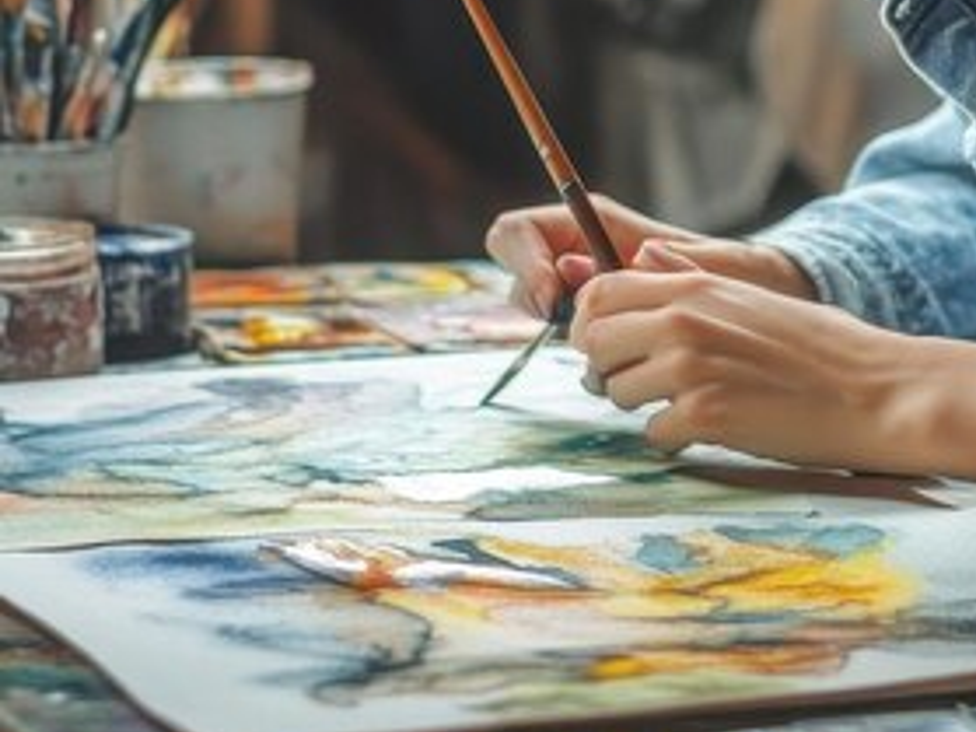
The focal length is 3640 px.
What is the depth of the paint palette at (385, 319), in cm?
201.8
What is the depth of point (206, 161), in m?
2.152
